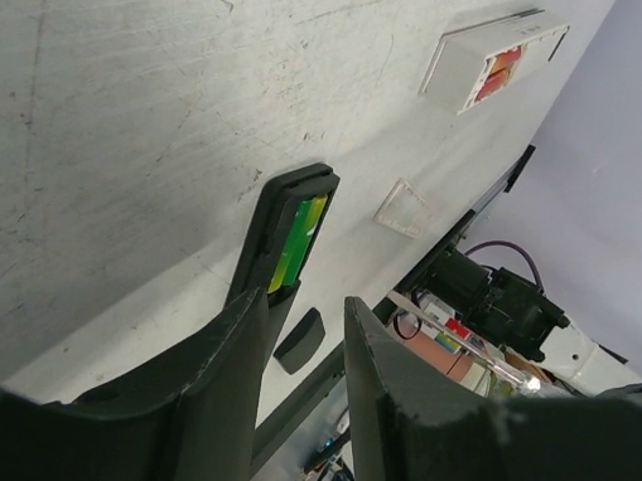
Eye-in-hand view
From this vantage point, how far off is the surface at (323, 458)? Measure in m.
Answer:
Roughly 0.845 meters.
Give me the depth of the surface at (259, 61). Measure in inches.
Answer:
Roughly 4.9 inches from the viewpoint.
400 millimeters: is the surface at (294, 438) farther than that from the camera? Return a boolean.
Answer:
True
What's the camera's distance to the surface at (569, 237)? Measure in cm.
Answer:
It's about 80.6 centimeters away.
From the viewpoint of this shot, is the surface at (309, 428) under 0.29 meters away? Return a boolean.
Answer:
False
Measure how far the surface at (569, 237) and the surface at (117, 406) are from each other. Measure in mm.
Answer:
Estimated: 859 millimeters.
